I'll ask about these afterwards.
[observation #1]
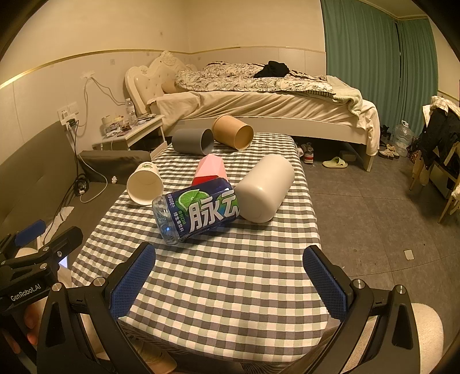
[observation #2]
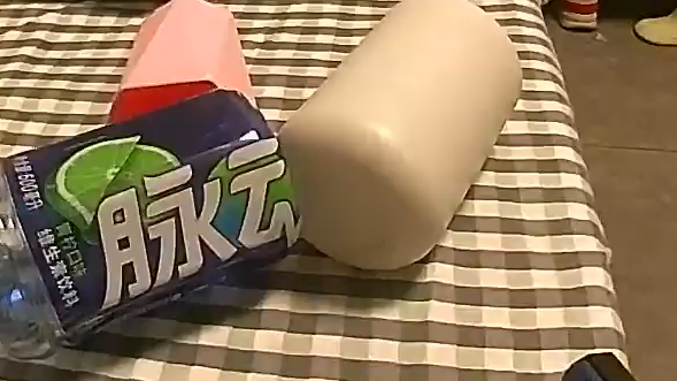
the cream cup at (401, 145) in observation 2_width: 0.07 metres.
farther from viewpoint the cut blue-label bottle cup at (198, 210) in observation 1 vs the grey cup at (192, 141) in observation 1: The grey cup.
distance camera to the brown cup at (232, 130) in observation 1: 0.43 metres.
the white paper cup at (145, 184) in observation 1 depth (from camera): 0.31 metres.
